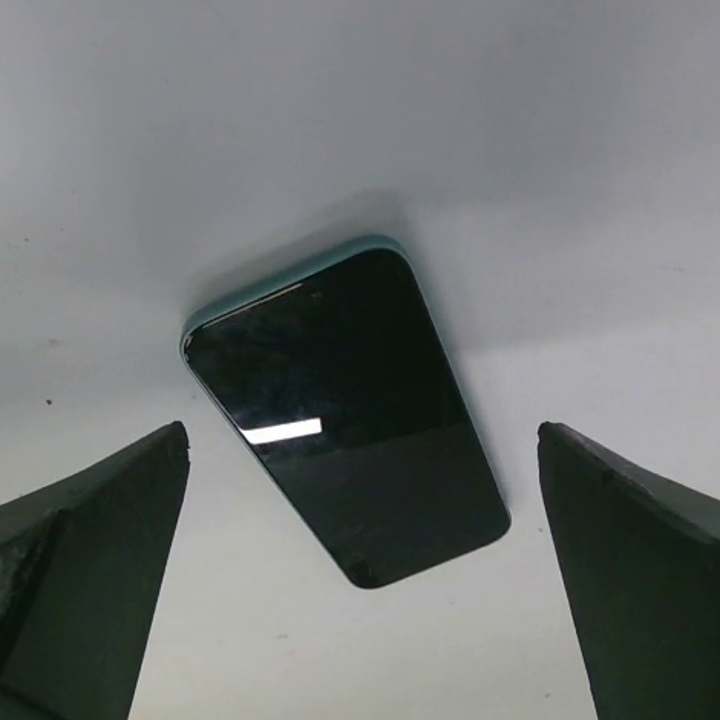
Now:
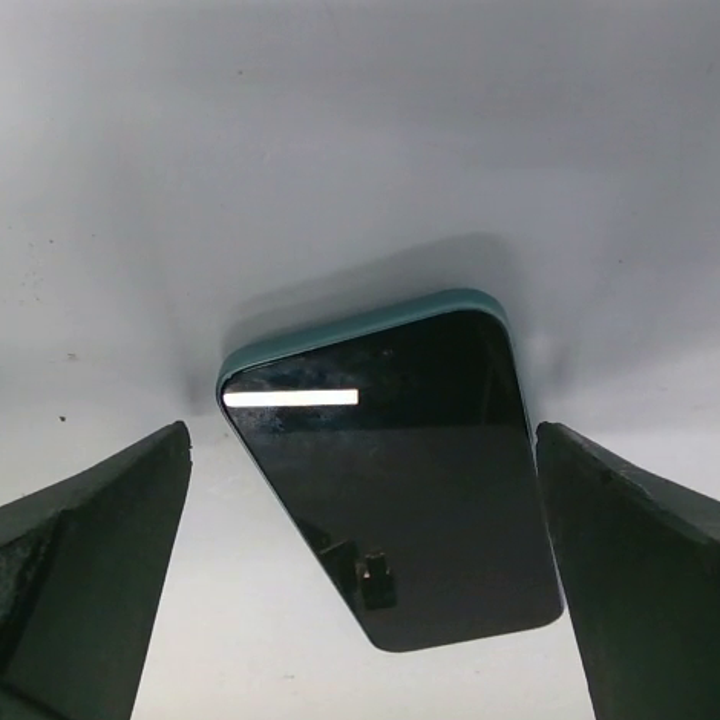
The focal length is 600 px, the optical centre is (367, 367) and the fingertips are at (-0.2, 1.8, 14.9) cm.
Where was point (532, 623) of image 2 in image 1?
[488, 538]
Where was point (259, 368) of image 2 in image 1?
[215, 323]
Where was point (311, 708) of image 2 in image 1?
[308, 668]
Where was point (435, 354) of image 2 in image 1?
[355, 291]
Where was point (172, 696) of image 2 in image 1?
[173, 666]
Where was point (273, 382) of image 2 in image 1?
[226, 334]
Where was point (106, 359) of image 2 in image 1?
[83, 341]
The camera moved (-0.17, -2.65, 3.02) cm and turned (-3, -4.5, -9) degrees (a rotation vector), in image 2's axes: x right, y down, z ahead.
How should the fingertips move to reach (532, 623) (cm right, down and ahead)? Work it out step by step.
In image 1: (488, 538)
Lens distortion: small
Corrected for the turn = (488, 538) rotated by (3, 4.5, 9) degrees = (509, 528)
Disparity in y = 528 − 623 = -95 px
Pixels from centre = 528 − 367 = 161 px
Depth = (focal length × move down − pixels from centre × move ahead) ÷ disparity = (600 × (-2.65) − 161 × 3.02) ÷ (-95) = (-1590 − 486.22) ÷ (-95) = -2076.22 ÷ (-95) = 21.9 cm
Right of the camera = (x − centre x) × depth ÷ focal length = (532 − 367) × 21.9 ÷ 600 = 6.0 cm
Down from the camera = (y − centre y) × depth ÷ focal length = (623 − 367) × 21.9 ÷ 600 = 9.3 cm
Offset = (right, down, depth) − fingertips = (6.0, 9.3, 21.9) − (-0.2, 1.8, 14.9) = (6.2, 7.5, 7.0) cm
Between the fingers? no
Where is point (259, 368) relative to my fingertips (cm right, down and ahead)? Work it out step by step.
In image 1: (215, 323)
Lens distortion: small
Corrected for the turn = (215, 323) rotated by (3, 4.5, 9) degrees = (274, 273)
Disparity in y = 273 − 368 = -95 px
Pixels from centre = 273 − 367 = -94 px
Depth = (focal length × move down − pixels from centre × move ahead) ÷ disparity = (600 × (-2.65) − (-94) × 3.02) ÷ (-95) = (-1590 − (-283.88)) ÷ (-95) = -1306.12 ÷ (-95) = 13.7 cm
Right of the camera = (x − centre x) × depth ÷ focal length = (259 − 367) × 13.7 ÷ 600 = -2.5 cm
Down from the camera = (y − centre y) × depth ÷ focal length = (368 − 367) × 13.7 ÷ 600 = 0.0 cm
Offset = (right, down, depth) − fingertips = (-2.5, 0.0, 13.7) − (-0.2, 1.8, 14.9) = (-2.3, -1.8, -1.2) cm
Between the fingers? no
